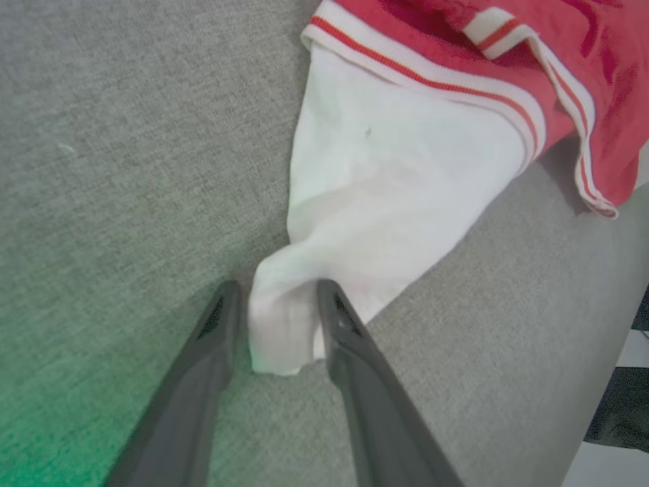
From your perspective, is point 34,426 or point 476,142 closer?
point 34,426

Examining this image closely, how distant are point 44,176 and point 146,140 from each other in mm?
29

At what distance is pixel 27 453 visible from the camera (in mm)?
71

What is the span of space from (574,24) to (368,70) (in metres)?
0.125

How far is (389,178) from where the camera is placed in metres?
0.116

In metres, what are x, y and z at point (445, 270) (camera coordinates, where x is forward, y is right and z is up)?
(0.155, 0.053, -0.012)

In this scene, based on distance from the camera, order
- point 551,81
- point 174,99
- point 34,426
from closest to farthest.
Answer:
point 34,426
point 174,99
point 551,81

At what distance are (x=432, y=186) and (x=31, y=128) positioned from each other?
0.410 ft

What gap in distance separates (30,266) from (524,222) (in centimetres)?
21.5

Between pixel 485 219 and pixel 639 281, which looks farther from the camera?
pixel 639 281

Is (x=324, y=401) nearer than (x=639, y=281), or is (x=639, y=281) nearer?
(x=324, y=401)

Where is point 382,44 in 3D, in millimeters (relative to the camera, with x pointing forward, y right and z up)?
(120, 21, 72)

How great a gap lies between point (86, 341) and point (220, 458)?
0.166 ft

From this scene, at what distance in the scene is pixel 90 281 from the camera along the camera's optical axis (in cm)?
8.2

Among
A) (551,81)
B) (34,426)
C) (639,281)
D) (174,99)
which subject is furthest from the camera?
(639,281)

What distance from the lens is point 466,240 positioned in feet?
0.536

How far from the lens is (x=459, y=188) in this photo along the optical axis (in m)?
0.123

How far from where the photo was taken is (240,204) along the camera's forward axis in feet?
0.343

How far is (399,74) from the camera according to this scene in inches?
4.79

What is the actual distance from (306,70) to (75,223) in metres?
0.097

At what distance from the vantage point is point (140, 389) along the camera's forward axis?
8.5 cm

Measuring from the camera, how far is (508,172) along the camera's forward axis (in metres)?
0.136

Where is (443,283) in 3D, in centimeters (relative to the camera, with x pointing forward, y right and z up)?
(15.3, 5.1, -1.8)
